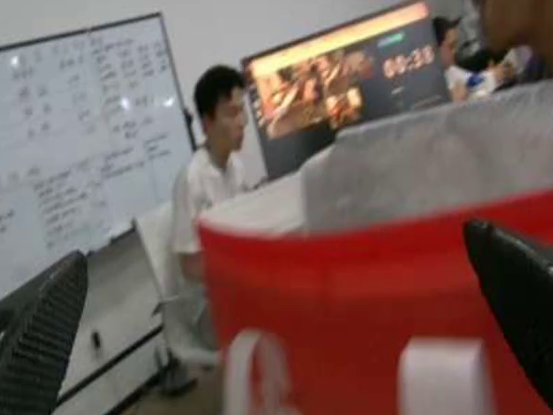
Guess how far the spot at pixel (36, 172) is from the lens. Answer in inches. Roughly 85.2 inches.
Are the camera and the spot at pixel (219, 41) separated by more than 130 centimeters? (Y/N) Y.
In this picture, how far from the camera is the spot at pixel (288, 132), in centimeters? Roughly 133.6 centimeters.
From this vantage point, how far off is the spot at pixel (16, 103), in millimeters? Roughly 2113 millimeters.
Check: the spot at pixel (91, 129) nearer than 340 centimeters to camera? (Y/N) Y.
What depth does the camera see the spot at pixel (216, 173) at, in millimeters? Roughly 1816 millimeters.
